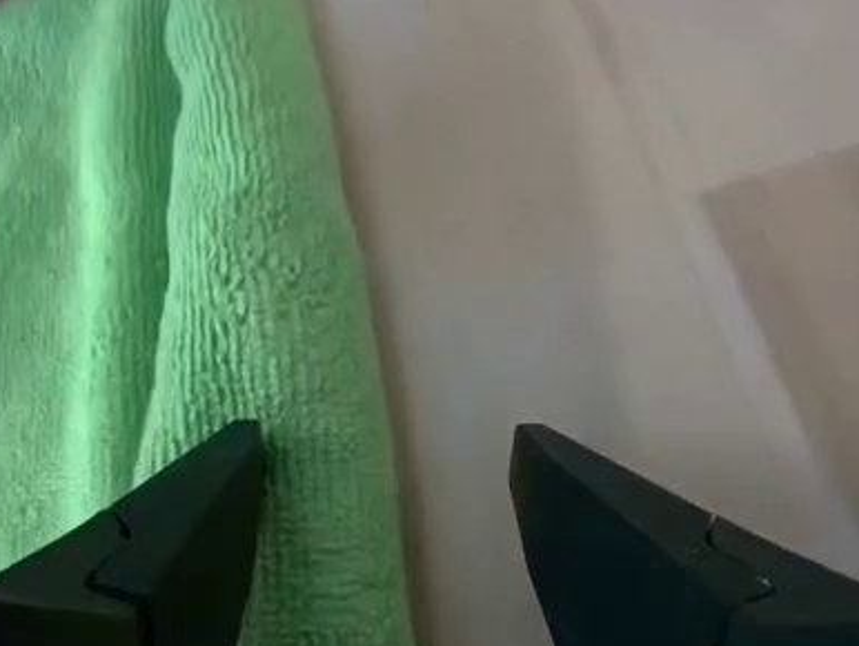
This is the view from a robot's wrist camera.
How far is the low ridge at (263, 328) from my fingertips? Approx. 3.1 cm
